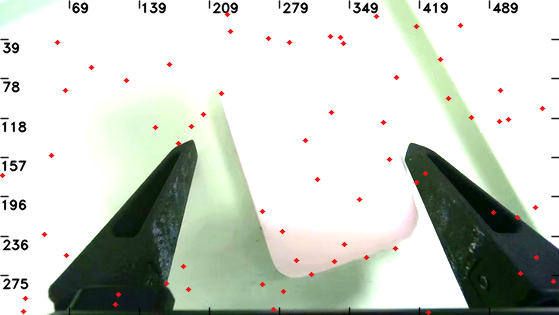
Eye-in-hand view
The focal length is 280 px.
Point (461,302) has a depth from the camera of 13 centimetres.
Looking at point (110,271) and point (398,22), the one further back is point (398,22).
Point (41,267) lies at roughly 13 centimetres from the camera.
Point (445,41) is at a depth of 14 centimetres.
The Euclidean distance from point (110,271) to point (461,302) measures 14 centimetres.
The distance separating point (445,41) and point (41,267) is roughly 22 centimetres.
